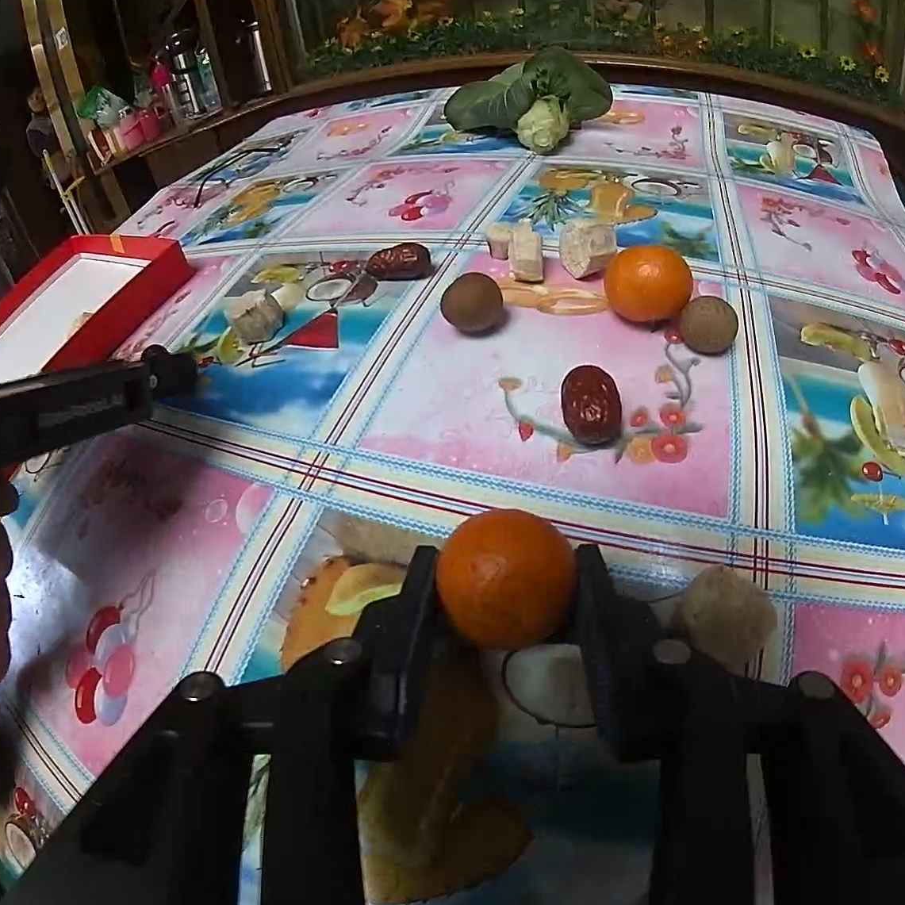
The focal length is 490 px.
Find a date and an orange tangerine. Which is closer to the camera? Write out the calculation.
Date: pixel (590, 404), depth ≈ 14.7 cm
Orange tangerine: pixel (507, 579), depth ≈ 9.6 cm
Compare the depths: 9.6 < 14.7
Answer: orange tangerine
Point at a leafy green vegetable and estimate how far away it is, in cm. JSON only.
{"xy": [529, 103], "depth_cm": 31.4}
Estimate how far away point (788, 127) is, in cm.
33.4
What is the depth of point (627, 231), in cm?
24.3
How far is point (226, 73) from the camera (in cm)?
105.6
